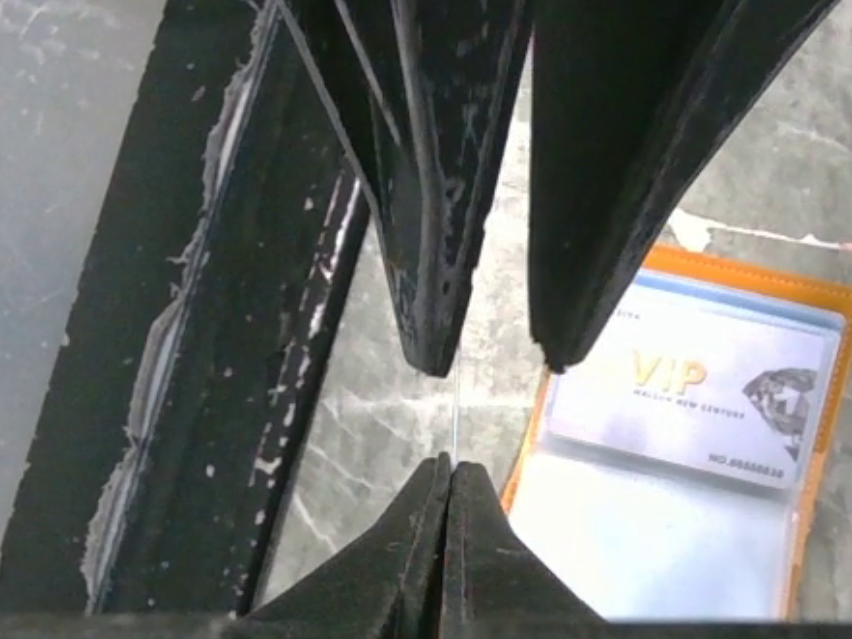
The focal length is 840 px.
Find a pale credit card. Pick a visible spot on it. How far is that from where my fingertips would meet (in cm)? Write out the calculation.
Where the fingertips would meet: at (450, 483), depth: about 14.9 cm
Pale credit card: at (692, 392), depth: about 29.3 cm
Ahead = object depth - fingertip depth = 29.3 - 14.9 = 14.4 cm
Right of the fingertips: about 7.9 cm
Down from the fingertips: about -1.4 cm
Total distance = sqrt(ahead^2 + right^2 + down^2) = sqrt(14.4^2 + 7.9^2 + (-1.4)^2) = 16.5 cm
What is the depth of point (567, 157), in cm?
13.5
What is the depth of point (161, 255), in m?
0.361
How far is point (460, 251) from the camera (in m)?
0.117
